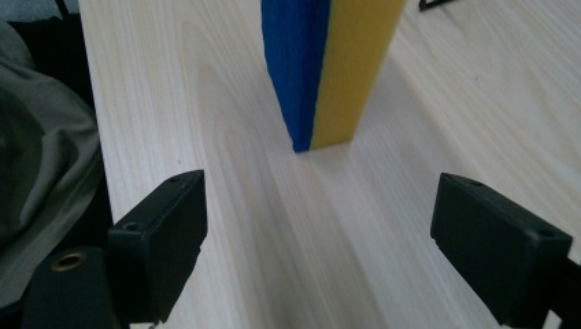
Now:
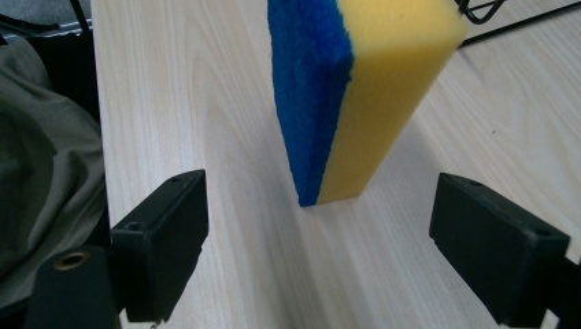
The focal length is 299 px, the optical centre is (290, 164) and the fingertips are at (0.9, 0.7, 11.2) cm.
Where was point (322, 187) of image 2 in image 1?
[314, 134]
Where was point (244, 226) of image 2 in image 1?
[241, 174]
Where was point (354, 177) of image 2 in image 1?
[343, 122]
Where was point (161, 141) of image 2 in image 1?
[154, 100]
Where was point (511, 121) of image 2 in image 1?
[492, 68]
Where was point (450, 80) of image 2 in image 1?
[433, 34]
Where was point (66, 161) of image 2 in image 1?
[55, 139]
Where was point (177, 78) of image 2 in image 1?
[167, 42]
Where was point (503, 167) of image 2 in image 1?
[486, 110]
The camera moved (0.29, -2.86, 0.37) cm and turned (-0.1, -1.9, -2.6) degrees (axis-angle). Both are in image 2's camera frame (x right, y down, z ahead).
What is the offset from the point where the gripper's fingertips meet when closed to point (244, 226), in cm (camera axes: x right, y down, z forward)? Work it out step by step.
Match in image 1: (241, 174)
Lens distortion: small
Corrected for the turn = (241, 174) rotated by (0.1, 1.9, 2.6) degrees = (251, 171)
Shift in y = 171 - 226 = -55 px
Pixels from centre = 171 - 164 = 7 px
Depth = (focal length × move down - pixels from centre × move ahead) / shift = (299 × (-2.86) - 7 × 0.37) / (-55) = (-855.14 - 2.59) / (-55) = -857.73 / (-55) = 15.6 cm
Right of the camera = (x - centre x) × depth / focal length = (244 - 290) × 15.6 / 299 = -2.4 cm
Down from the camera = (y - centre y) × depth / focal length = (226 - 164) × 15.6 / 299 = 3.2 cm
Offset = (right, down, depth) - fingertips = (-2.4, 3.2, 15.6) - (0.9, 0.7, 11.2) = (-3.3, 2.5, 4.4) cm
Between the fingers? no
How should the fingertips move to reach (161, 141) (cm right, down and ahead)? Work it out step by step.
Match in image 1: (154, 100)
Lens distortion: small
Corrected for the turn = (154, 100) rotated by (0.1, 1.9, 2.6) degrees = (169, 95)
Shift in y = 95 - 141 = -46 px
Pixels from centre = 95 - 164 = -69 px
Depth = (focal length × move down - pixels from centre × move ahead) / shift = (299 × (-2.86) - (-69) × 0.37) / (-46) = (-855.14 - (-25.53)) / (-46) = -829.61 / (-46) = 18.0 cm
Right of the camera = (x - centre x) × depth / focal length = (161 - 290) × 18.0 / 299 = -7.8 cm
Down from the camera = (y - centre y) × depth / focal length = (141 - 164) × 18.0 / 299 = -1.4 cm
Offset = (right, down, depth) - fingertips = (-7.8, -1.4, 18.0) - (0.9, 0.7, 11.2) = (-8.7, -2.1, 6.8) cm
Between the fingers? no
